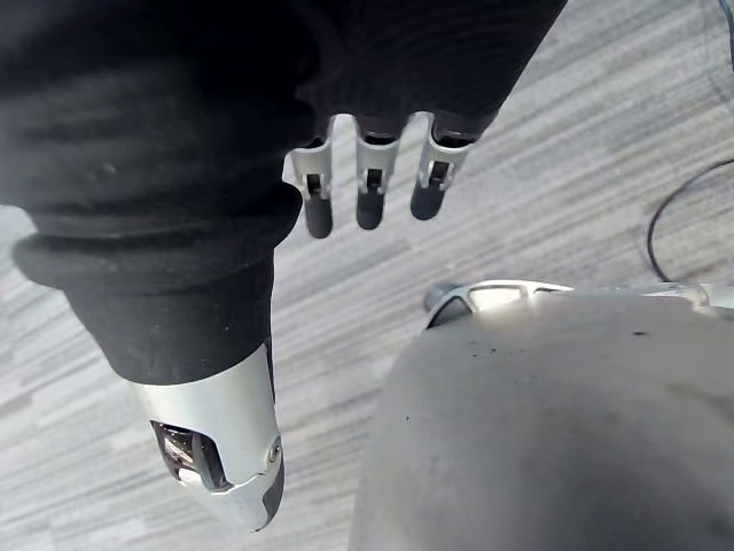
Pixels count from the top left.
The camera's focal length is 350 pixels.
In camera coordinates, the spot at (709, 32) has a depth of 0.487 m.
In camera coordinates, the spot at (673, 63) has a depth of 0.499 m.
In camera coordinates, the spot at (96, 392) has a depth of 0.772 m.
